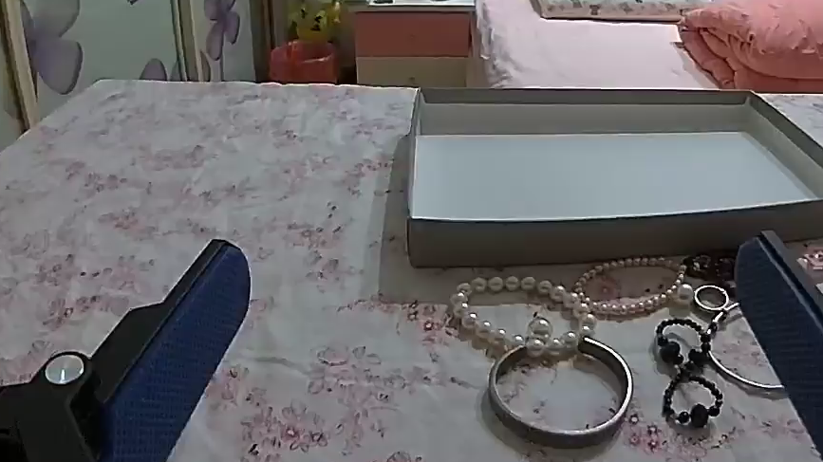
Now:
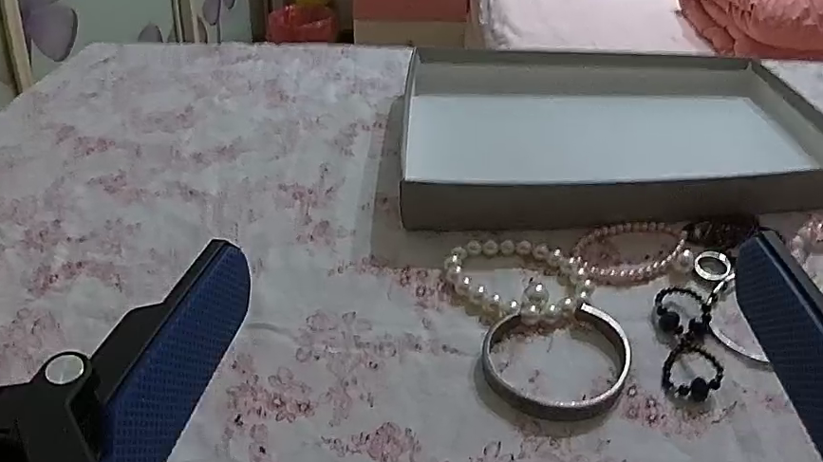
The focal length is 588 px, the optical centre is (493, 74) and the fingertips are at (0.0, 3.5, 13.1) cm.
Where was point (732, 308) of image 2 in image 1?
[730, 338]
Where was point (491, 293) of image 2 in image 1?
[496, 327]
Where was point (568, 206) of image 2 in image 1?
[570, 241]
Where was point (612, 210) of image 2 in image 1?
[614, 245]
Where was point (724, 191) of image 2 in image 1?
[723, 224]
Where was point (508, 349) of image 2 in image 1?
[513, 381]
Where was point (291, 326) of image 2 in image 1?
[303, 361]
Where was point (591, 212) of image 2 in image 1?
[593, 247]
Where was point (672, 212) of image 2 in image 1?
[672, 247]
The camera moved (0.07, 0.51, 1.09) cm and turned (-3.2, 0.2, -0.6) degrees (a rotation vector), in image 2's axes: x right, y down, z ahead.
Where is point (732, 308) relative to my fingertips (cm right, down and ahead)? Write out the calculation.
Same point in image 1: (730, 338)
Lens distortion: too large to triangulate
Estimated depth ≈ 27.0 cm
Right of the camera ≈ 12.4 cm
Down from the camera ≈ 12.2 cm
Offset = (right, down, depth) − fingertips = (12.4, 12.2, 27.0) − (0.0, 3.5, 13.1) = (12.4, 8.7, 13.9) cm
Between the fingers? no
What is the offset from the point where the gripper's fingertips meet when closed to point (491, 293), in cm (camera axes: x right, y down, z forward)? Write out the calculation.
Same point in image 1: (496, 327)
Lens distortion: too large to triangulate
Estimated depth ≈ 28.1 cm
Right of the camera ≈ -0.1 cm
Down from the camera ≈ 11.0 cm
Offset = (right, down, depth) − fingertips = (-0.1, 11.0, 28.1) − (0.0, 3.5, 13.1) = (-0.1, 7.5, 15.0) cm
Between the fingers? no
